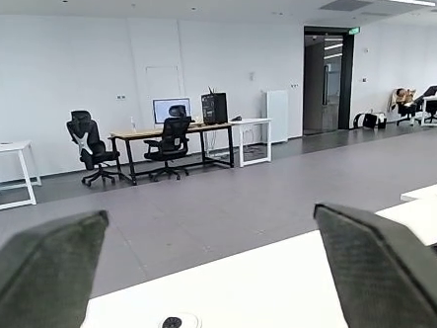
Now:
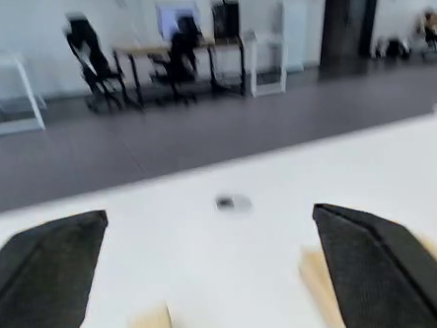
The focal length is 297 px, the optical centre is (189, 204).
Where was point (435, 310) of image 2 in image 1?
on the gripper
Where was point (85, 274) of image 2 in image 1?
on the gripper
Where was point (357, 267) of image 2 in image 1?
on the gripper
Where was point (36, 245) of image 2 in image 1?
on the gripper
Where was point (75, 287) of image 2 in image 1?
on the gripper
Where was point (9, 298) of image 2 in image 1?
on the gripper
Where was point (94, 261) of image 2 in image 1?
on the gripper
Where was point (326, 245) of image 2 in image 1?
on the gripper
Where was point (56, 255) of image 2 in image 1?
on the gripper
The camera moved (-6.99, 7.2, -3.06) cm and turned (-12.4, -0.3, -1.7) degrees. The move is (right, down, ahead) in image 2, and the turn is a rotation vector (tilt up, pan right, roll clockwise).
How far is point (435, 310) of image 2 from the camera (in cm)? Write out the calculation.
Same point in image 1: it moves with the camera, so can't triangulate
Depth ≈ 5.1 cm
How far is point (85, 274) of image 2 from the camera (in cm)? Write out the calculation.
Same point in image 1: it moves with the camera, so can't triangulate
Depth ≈ 8.7 cm
